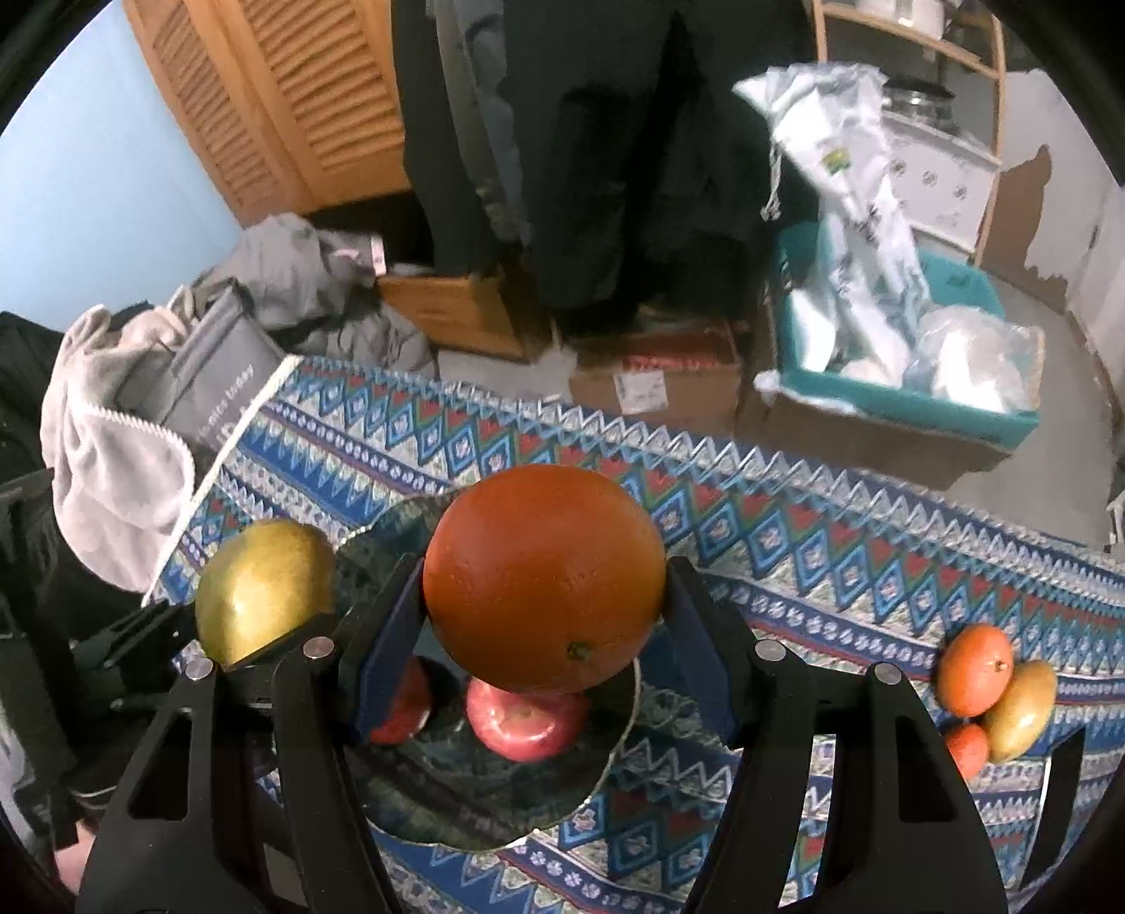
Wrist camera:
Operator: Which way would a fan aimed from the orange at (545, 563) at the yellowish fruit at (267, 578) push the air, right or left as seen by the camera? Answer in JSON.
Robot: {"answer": "left"}
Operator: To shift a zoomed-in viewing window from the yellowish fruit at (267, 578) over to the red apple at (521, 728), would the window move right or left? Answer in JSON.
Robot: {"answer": "right"}
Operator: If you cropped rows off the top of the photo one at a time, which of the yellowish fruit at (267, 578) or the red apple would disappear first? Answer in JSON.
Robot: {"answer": "the yellowish fruit"}
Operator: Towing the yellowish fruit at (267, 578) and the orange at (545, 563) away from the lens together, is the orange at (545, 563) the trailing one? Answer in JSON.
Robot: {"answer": "yes"}
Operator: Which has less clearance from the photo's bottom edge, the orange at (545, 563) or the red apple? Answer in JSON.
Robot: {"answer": "the red apple"}
